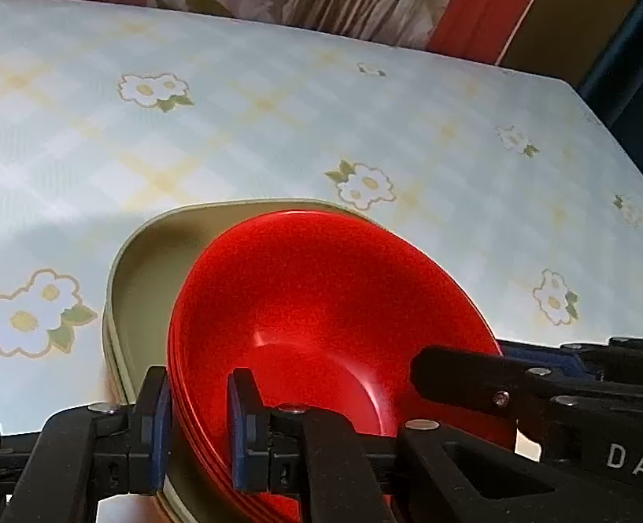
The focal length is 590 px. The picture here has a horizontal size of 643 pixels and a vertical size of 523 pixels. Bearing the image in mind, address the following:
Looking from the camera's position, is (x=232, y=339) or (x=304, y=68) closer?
(x=232, y=339)

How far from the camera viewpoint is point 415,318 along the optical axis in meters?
0.192

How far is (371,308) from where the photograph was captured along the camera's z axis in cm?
19.4

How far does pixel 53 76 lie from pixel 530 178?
1.087ft

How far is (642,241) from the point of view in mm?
446

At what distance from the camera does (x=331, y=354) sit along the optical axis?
195mm

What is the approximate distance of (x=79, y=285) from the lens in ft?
0.705

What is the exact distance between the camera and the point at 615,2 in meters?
0.617

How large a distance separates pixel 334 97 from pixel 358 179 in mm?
78

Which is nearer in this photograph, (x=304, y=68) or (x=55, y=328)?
(x=55, y=328)

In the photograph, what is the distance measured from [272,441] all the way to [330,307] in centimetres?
9.2

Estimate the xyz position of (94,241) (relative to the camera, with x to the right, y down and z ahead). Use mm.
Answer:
(-93, -8, 231)

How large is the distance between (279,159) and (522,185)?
0.193m

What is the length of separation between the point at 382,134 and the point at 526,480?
310 mm

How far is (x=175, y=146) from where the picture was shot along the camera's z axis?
0.939 feet

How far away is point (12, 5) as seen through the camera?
315 mm

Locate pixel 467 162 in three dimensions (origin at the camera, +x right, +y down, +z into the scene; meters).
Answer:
(0.102, -0.065, 0.392)

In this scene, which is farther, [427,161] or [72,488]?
[427,161]

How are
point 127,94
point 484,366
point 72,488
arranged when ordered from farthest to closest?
point 127,94 → point 484,366 → point 72,488

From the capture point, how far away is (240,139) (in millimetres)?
309

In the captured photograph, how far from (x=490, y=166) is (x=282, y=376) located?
276 millimetres

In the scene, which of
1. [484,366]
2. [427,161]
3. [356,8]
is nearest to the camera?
[484,366]

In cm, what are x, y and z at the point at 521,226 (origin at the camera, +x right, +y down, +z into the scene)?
(13.2, -2.1, 37.2)
